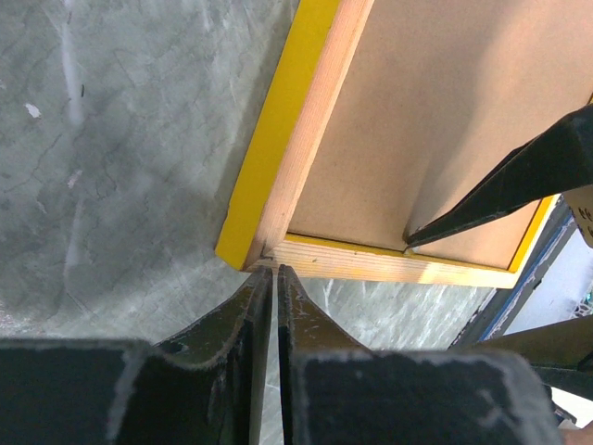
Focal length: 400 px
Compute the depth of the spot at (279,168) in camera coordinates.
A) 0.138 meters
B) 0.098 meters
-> A
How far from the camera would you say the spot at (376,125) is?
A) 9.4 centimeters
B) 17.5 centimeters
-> B
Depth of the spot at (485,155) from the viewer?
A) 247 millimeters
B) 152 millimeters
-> A
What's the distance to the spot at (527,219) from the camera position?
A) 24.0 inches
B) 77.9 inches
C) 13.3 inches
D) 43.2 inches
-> C
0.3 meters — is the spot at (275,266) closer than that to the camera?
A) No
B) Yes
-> B
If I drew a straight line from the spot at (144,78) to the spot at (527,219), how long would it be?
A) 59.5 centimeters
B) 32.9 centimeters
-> B
